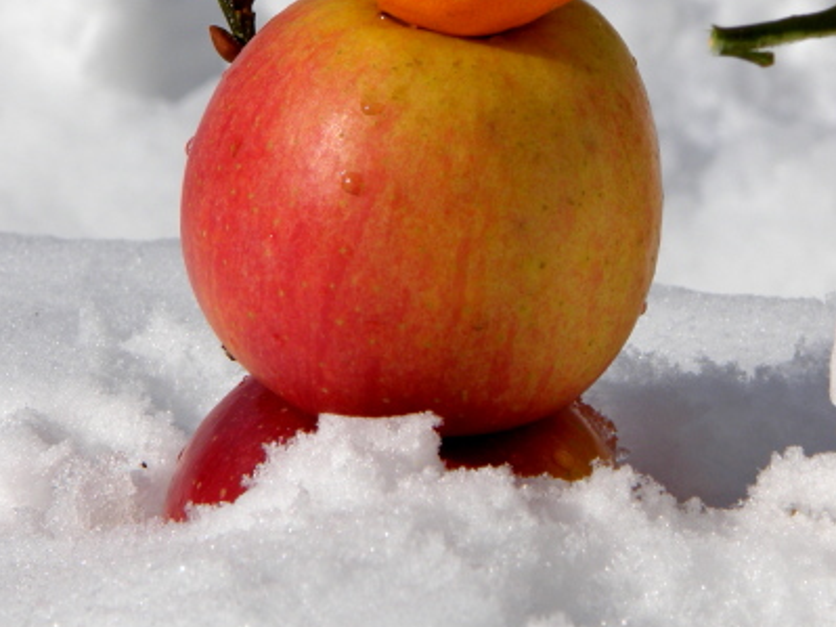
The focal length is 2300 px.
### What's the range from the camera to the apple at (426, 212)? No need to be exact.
374 millimetres

